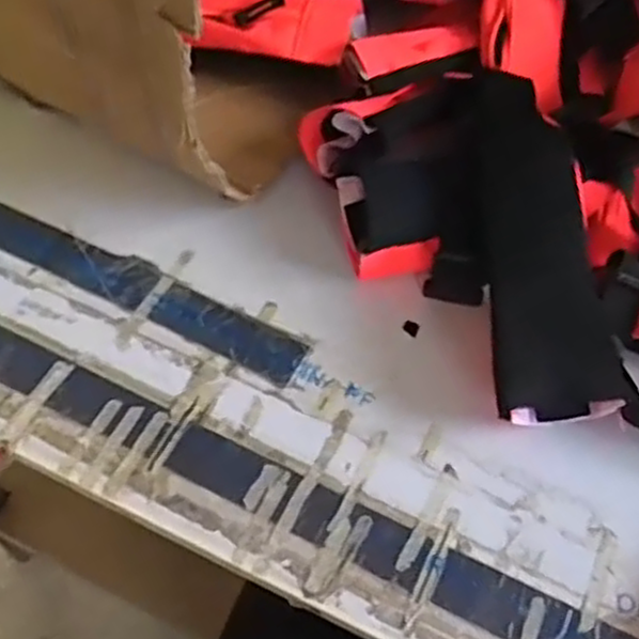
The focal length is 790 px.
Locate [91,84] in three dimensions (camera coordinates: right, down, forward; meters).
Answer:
(-0.162, -0.167, 0.578)

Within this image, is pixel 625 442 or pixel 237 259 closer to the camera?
pixel 625 442

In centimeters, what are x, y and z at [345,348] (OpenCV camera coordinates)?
(2.0, 2.2, 59.1)

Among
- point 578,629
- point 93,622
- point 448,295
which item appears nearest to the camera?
point 578,629

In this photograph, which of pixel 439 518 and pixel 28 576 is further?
pixel 28 576

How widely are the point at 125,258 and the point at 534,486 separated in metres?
0.36

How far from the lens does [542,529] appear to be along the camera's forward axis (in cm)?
52.2

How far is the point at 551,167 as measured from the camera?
576 millimetres

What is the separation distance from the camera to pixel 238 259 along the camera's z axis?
629 mm

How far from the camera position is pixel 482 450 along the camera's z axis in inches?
21.53

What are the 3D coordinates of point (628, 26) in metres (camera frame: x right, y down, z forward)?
(0.264, -0.250, 0.671)

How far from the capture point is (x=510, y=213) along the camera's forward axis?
57.7cm

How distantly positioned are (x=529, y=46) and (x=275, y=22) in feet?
0.69

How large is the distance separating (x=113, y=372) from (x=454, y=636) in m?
0.30

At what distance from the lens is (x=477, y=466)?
1.783 feet

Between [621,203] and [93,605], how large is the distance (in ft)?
3.11

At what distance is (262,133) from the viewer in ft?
2.17

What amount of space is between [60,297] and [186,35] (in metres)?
0.24

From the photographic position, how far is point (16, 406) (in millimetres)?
561

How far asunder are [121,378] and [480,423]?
0.855ft

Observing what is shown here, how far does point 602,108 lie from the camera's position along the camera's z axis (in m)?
0.69

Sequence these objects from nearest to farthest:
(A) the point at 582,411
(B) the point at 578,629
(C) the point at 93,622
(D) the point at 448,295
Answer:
(B) the point at 578,629 → (A) the point at 582,411 → (D) the point at 448,295 → (C) the point at 93,622

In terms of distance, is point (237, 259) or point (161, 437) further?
point (237, 259)
